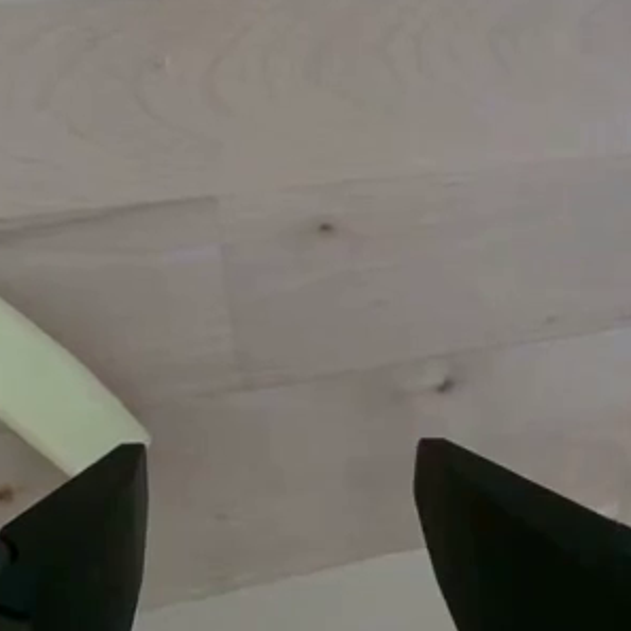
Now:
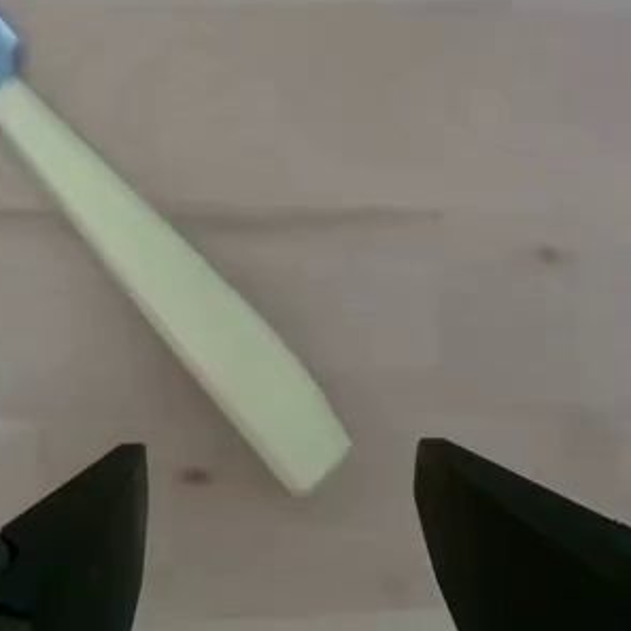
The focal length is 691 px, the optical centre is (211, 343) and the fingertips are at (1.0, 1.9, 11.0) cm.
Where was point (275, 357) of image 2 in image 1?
[55, 367]
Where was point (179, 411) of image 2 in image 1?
out of view
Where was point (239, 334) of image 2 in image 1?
[15, 348]
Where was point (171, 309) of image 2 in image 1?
out of view
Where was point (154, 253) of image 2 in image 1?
out of view
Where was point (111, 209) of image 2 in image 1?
out of view
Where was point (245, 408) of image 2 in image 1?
[32, 422]
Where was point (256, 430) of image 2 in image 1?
[47, 442]
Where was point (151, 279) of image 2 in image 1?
out of view
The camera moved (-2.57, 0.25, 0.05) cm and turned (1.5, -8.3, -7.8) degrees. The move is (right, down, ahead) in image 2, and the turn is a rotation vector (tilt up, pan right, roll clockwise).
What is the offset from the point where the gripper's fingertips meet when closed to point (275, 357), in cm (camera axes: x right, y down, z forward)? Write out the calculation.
Match in image 1: (55, 367)
Lens distortion: small
Corrected for the turn = (55, 367) rotated by (-1.5, 8.3, 7.8) degrees = (154, 370)
Disparity in x = 154 - 275 = -121 px
Pixels from centre = 154 - 211 = -57 px
Depth = (focal length * move right - pixels from centre * move ahead) / disparity = (691 * (-2.57) - (-57) * 0.05) / (-121) = (-1775.87 - (-2.85)) / (-121) = -1773.02 / (-121) = 14.7 cm
Right of the camera = (x - centre x) * depth / focal length = (275 - 211) * 14.7 / 691 = 1.4 cm
Down from the camera = (y - centre y) * depth / focal length = (357 - 343) * 14.7 / 691 = 0.3 cm
Offset = (right, down, depth) - fingertips = (1.4, 0.3, 14.7) - (1.0, 1.9, 11.0) = (0.4, -1.6, 3.7) cm
Is that point where the fingertips would close? no
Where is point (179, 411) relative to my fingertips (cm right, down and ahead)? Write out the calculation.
Match in image 1: out of view, so can't triangulate
Estimated depth ~ 15.6 cm
Right of the camera = (x - centre x) * depth / focal length = (179 - 211) * 15.6 / 691 = -0.7 cm
Down from the camera = (y - centre y) * depth / focal length = (411 - 343) * 15.6 / 691 = 1.5 cm
Offset = (right, down, depth) - fingertips = (-0.7, 1.5, 15.6) - (1.0, 1.9, 11.0) = (-1.7, -0.4, 4.6) cm
Is that point where the fingertips would close? no
